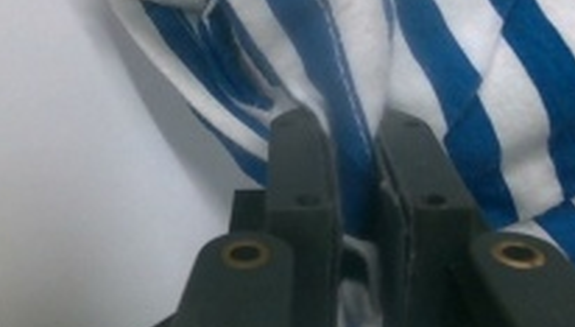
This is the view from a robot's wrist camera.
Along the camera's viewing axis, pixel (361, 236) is 98 mm out.
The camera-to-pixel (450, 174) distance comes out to 83 mm.
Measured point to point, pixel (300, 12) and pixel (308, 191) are 38 mm apart.
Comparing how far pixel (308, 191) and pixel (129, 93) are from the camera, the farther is pixel (129, 93).
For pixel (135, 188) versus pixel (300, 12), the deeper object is pixel (135, 188).
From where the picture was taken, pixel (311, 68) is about 108 mm away.
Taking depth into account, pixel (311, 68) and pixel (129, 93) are 62 mm apart.
